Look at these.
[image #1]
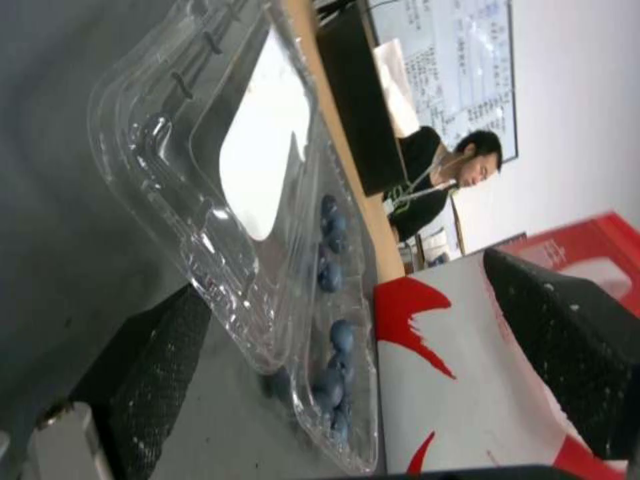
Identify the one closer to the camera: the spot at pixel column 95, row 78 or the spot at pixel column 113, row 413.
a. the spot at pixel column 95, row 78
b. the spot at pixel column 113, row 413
b. the spot at pixel column 113, row 413
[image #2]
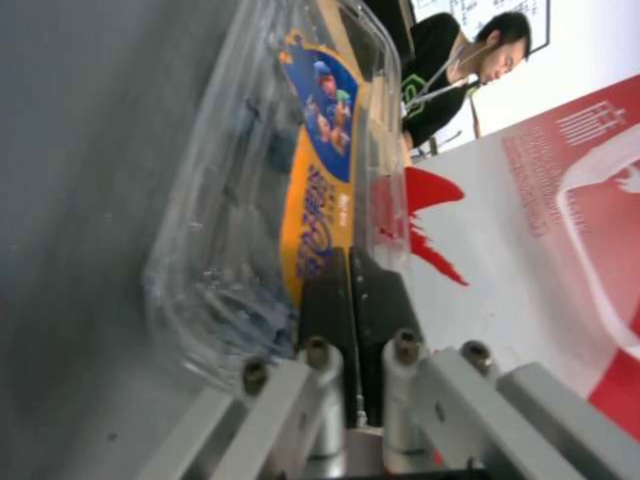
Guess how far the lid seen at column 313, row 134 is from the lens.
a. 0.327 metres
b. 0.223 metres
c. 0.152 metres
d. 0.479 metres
c. 0.152 metres
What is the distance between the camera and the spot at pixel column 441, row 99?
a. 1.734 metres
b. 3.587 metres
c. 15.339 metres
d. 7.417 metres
a. 1.734 metres
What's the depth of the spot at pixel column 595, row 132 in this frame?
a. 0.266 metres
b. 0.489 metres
a. 0.266 metres
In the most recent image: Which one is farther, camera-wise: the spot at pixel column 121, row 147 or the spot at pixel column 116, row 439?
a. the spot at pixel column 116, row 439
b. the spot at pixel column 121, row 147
b. the spot at pixel column 121, row 147
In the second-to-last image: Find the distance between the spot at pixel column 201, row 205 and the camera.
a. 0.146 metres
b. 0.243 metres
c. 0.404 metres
a. 0.146 metres
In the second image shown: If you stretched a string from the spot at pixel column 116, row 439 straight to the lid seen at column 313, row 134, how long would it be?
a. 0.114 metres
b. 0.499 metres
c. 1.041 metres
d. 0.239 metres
a. 0.114 metres
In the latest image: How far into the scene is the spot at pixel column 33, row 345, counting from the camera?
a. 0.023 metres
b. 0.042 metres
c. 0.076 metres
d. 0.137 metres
c. 0.076 metres
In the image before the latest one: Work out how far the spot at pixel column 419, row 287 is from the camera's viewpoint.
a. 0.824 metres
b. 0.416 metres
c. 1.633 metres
b. 0.416 metres
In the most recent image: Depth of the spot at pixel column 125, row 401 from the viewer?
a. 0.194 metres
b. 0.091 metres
b. 0.091 metres
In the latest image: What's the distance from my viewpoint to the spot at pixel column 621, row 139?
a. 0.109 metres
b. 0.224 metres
b. 0.224 metres
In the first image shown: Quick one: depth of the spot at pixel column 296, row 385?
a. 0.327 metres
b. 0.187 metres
b. 0.187 metres
